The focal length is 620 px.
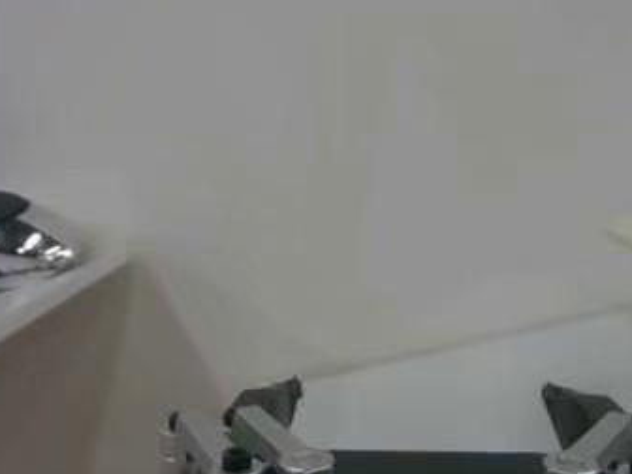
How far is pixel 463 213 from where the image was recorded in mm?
681

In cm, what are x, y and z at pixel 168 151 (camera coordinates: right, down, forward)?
(-16.2, -9.5, 72.0)

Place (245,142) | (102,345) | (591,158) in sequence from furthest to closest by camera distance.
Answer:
(102,345) > (245,142) > (591,158)

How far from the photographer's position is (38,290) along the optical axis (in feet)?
2.076

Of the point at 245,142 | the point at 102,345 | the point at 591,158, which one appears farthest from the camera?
the point at 102,345

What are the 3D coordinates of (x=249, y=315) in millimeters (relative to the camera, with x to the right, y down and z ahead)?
(-77, 93, 755)

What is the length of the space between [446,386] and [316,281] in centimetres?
19.6

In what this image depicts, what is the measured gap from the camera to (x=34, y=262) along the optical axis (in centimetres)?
70.5

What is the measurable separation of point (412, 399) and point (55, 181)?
0.473m

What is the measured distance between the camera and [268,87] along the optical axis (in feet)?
2.241

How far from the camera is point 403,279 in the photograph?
0.711 m

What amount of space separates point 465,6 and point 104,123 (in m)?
0.415

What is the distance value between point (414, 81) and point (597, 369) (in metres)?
0.350

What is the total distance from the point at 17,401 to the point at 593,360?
70.9 cm

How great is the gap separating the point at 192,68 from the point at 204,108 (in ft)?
0.140

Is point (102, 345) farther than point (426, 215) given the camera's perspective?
Yes

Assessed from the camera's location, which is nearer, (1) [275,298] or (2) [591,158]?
(2) [591,158]

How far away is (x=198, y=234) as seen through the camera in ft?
2.425

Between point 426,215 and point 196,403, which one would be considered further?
point 196,403

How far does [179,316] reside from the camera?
2.529ft

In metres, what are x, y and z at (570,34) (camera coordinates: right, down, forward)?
(0.266, -0.211, 0.616)

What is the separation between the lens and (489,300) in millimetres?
699

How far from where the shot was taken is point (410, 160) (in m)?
0.676
